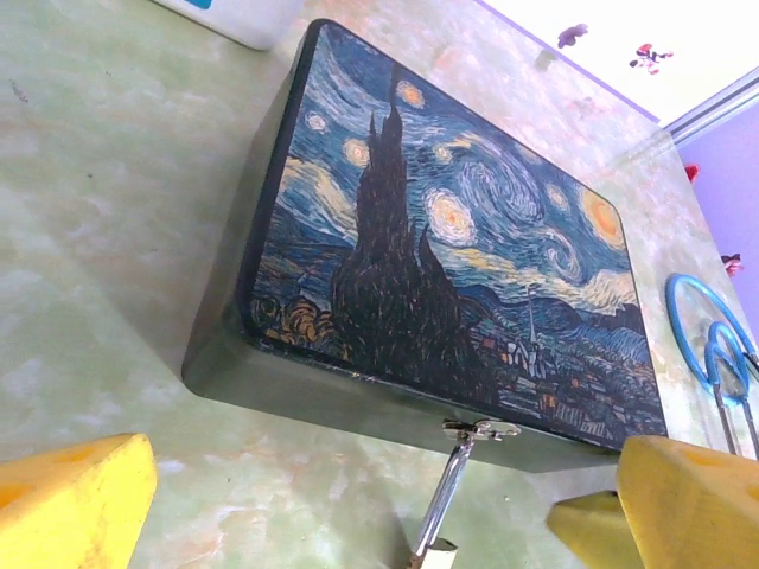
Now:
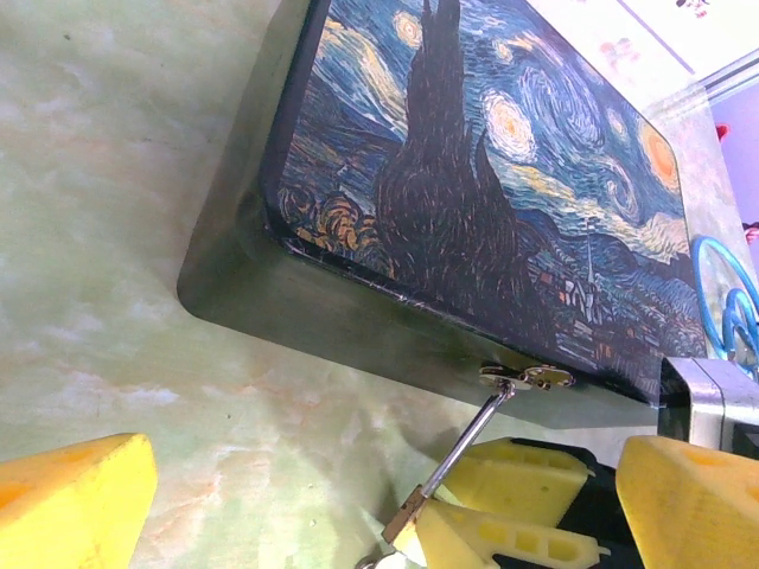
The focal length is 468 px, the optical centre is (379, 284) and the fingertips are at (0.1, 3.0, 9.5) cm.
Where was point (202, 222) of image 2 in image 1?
[200, 313]
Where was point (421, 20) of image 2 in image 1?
[368, 142]
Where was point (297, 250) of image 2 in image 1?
[267, 346]
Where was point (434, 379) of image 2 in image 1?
[409, 435]
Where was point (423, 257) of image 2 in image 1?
[373, 339]
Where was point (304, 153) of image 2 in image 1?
[270, 269]
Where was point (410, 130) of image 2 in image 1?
[359, 235]
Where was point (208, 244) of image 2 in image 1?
[203, 337]
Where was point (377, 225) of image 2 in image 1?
[333, 318]
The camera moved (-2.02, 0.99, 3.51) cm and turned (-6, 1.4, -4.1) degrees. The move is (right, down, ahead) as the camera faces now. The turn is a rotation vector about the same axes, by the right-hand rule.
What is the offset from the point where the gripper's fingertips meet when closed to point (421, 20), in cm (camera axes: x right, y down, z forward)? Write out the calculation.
Same point in image 1: (368, 142)
Lens distortion: small
With the camera's turn undone = (368, 142) rotated by (6, -1.4, 4.1) degrees = (368, 86)
Shift in y = 86 − 20 = 66 px
Pixels from centre = 86 − 284 = -198 px
Depth = (focal length × move down − pixels from centre × move ahead) / shift = (468 × 0.99 − (-198) × 3.51) / 66 = (463.32 − (-694.98)) / 66 = 1158.3 / 66 = 17.6 cm
Right of the camera = (x − centre x) × depth / focal length = (421 − 379) × 17.6 / 468 = 1.6 cm
Down from the camera = (y − centre y) × depth / focal length = (20 − 284) × 17.6 / 468 = -9.9 cm
Offset = (right, down, depth) − fingertips = (1.6, -9.9, 17.6) − (0.1, 3.0, 9.5) = (1.5, -12.9, 8.1) cm
Between the fingers? no
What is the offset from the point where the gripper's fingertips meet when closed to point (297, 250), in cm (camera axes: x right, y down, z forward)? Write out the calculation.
Same point in image 1: (267, 346)
Lens distortion: small
With the camera's turn undone = (267, 346) rotated by (6, -1.4, 4.1) degrees = (253, 288)
Shift in x = 253 − 297 = -44 px
Pixels from centre = 253 − 379 = -126 px
Depth = (focal length × move right − pixels from centre × move ahead) / shift = (468 × (-2.02) − (-126) × 3.51) / (-44) = (-945.36 − (-442.26)) / (-44) = -503.1 / (-44) = 11.4 cm
Right of the camera = (x − centre x) × depth / focal length = (297 − 379) × 11.4 / 468 = -2.0 cm
Down from the camera = (y − centre y) × depth / focal length = (250 − 284) × 11.4 / 468 = -0.8 cm
Offset = (right, down, depth) − fingertips = (-2.0, -0.8, 11.4) − (0.1, 3.0, 9.5) = (-2.1, -3.8, 1.9) cm
Between the fingers? no
